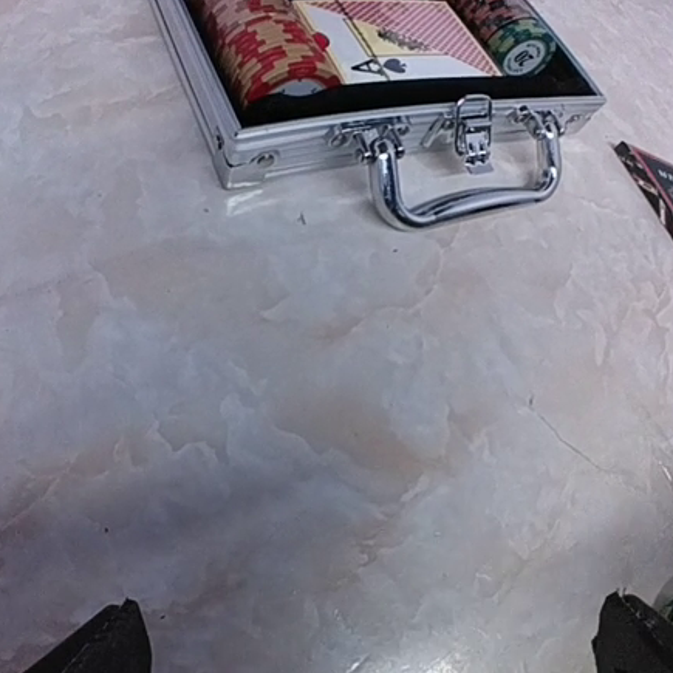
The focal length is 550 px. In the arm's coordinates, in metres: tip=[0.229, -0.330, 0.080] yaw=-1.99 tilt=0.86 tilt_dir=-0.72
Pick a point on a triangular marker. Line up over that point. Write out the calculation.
Triangular marker: pixel (656, 189)
Spot straight below the gripper: (294, 607)
Gap right in the image ≈ 0.201 m
Gap up in the image ≈ 0.205 m
Image right, in the arm's axes = (cos(yaw), sin(yaw)) = (cos(-1.99), sin(-1.99)) = (-0.407, -0.913)
Image up, in the arm's axes = (-sin(yaw), cos(yaw)) = (0.913, -0.407)
Move = gap right × image right + gap up × image up = 0.201 × (-0.407, -0.913) + 0.205 × (0.913, -0.407) = (0.105, -0.267) m
New position = tip + move = (0.229, -0.330) + (0.105, -0.267) = (0.334, -0.597) m
Length of the move = √(0.105² + (-0.267)²) = 0.287 m
Already lined up (within 0.02 m)? 0.287 ≥ 0.02, so no
